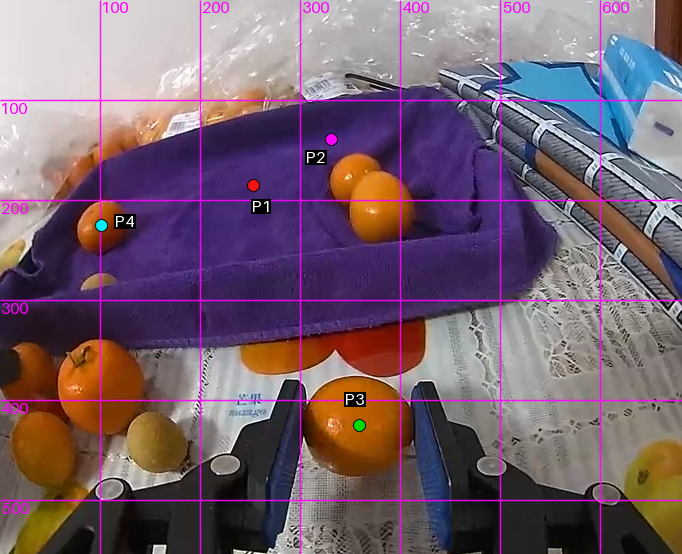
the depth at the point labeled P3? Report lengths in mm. 101 mm
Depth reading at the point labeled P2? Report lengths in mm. 302 mm
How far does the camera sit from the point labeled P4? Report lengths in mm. 244 mm
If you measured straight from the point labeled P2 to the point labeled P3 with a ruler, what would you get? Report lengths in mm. 253 mm
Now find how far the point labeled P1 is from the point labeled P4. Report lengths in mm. 119 mm
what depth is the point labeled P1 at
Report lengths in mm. 277 mm
